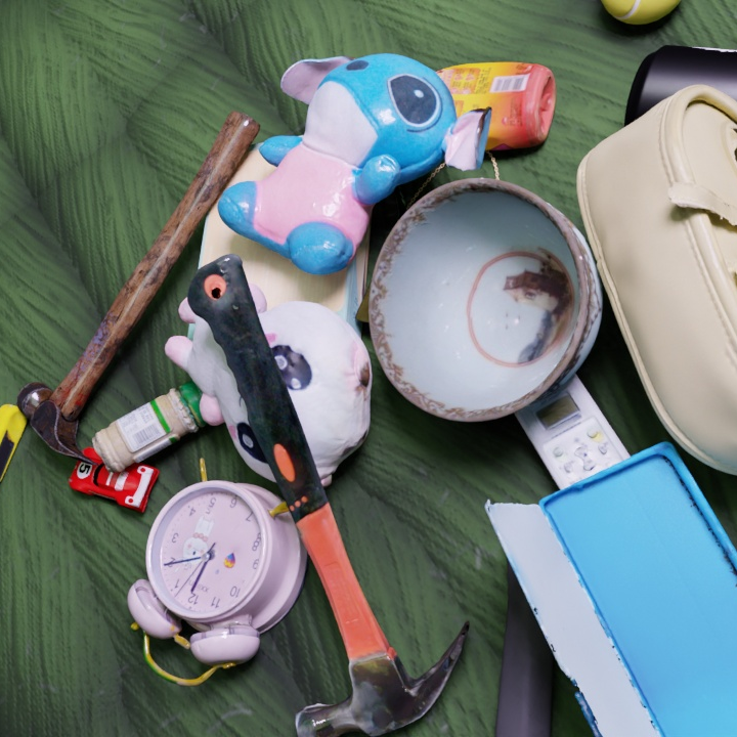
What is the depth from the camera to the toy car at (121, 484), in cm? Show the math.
Opposite edges: (75, 465), (151, 490)
Physical size parallel to the image plane: about 6.8 cm
Size in the image = sqrt((151 - 75)^2 + (490 - 465)^2) = 80 px
Focal length: about 940 px
Distance = focal length * physical size / size in the image = 940 * 6.8 / 80 = 79.9 cm
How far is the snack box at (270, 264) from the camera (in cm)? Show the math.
Opposite edges: (209, 212), (363, 296)
Physical size parallel to the image plane: about 14.8 cm
Size in the image = sqrt((363 - 209)^2 + (296 - 212)^2) = 175 px
Distance = focal length * physical size / size in the image = 940 * 14.8 / 175 = 79.5 cm
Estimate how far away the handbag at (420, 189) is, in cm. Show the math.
Opposite edges: (496, 159), (356, 312)
Physical size parallel to the image plane: about 16.5 cm
Size in the image = sqrt((496 - 356)^2 + (312 - 159)^2) = 207 px
Distance = focal length * physical size / size in the image = 940 * 16.5 / 207 = 74.9 cm
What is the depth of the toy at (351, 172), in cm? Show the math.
Opposite edges: (413, 59), (304, 272)
Physical size parallel to the image plane: about 18.0 cm
Size in the image = sqrt((413 - 304)^2 + (272 - 59)^2) = 239 px
Distance = focal length * physical size / size in the image = 940 * 18.0 / 239 = 70.8 cm
